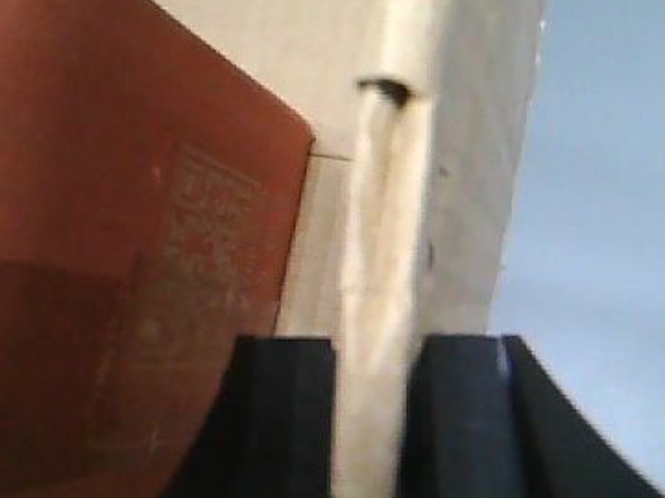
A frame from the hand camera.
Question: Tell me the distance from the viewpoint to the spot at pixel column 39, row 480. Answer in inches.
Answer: The camera sees the spot at pixel column 39, row 480 at a depth of 8.2 inches.

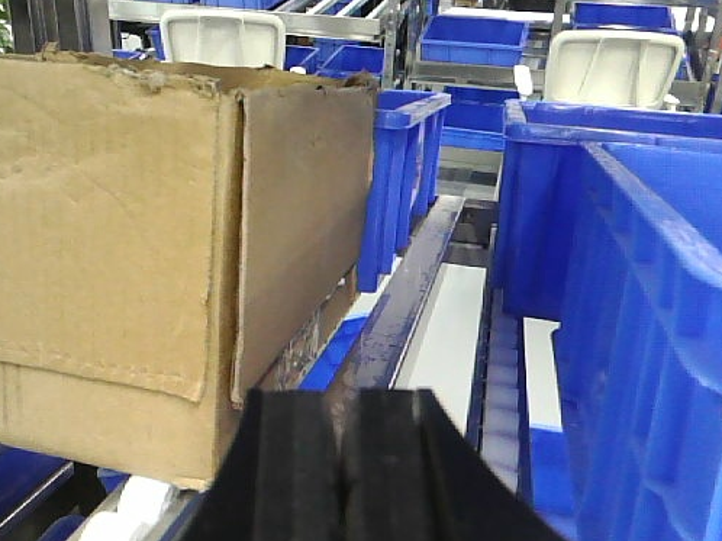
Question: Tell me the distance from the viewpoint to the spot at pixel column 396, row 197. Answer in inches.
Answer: The camera sees the spot at pixel column 396, row 197 at a depth of 27.3 inches.

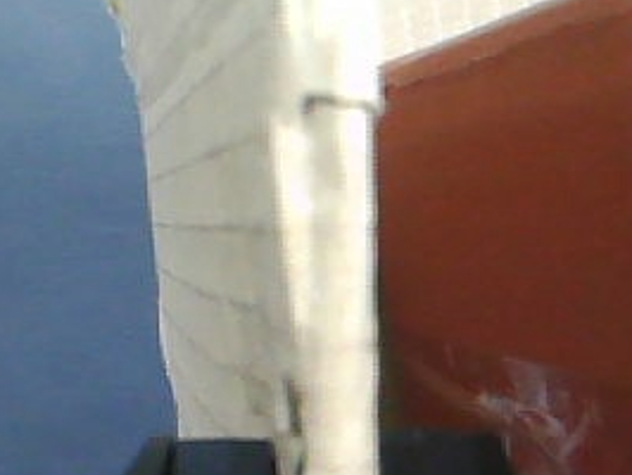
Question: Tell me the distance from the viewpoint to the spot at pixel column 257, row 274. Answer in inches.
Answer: The camera sees the spot at pixel column 257, row 274 at a depth of 3.9 inches.

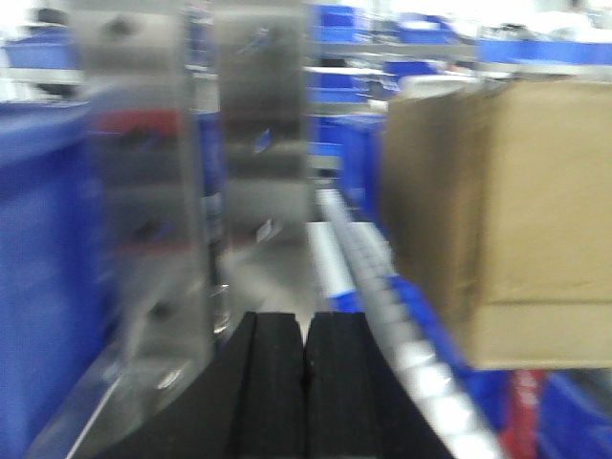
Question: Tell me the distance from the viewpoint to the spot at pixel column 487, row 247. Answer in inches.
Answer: The camera sees the spot at pixel column 487, row 247 at a depth of 12.0 inches.

